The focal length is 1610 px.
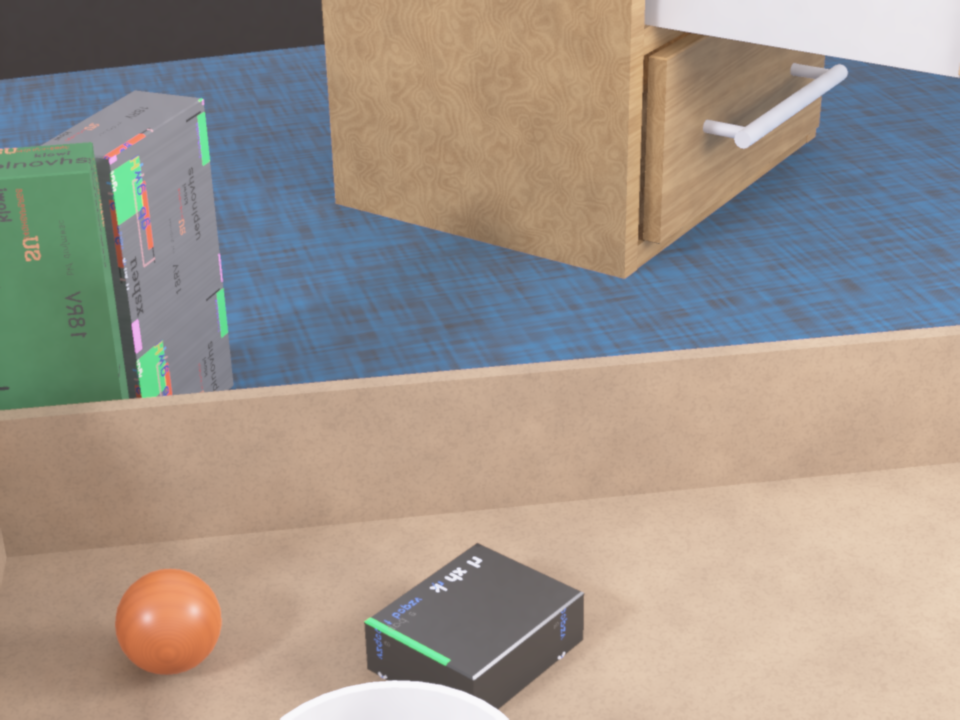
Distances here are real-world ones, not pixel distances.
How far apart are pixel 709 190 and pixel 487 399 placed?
35.5 centimetres

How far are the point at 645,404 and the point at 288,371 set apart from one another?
234 millimetres

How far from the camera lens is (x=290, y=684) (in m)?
0.66

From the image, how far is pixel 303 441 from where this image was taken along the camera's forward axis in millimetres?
732

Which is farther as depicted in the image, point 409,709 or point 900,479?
point 900,479

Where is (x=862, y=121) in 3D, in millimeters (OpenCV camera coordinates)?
(291, -182, 1226)

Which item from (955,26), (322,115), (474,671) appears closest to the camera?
(474,671)

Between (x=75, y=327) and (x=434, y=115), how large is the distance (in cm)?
36.7

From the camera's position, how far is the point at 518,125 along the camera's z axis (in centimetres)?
98.9

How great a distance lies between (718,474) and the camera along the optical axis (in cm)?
77.5

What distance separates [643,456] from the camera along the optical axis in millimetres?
764

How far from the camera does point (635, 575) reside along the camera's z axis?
28.21 inches

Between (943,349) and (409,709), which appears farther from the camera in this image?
(943,349)

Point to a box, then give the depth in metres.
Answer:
(476, 627), 0.644 metres

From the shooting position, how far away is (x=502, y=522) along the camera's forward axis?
29.73 inches

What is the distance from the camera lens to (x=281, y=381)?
88.5 centimetres

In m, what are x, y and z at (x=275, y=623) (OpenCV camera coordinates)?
(-0.088, 0.113, 0.691)

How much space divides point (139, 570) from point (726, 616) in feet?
0.86
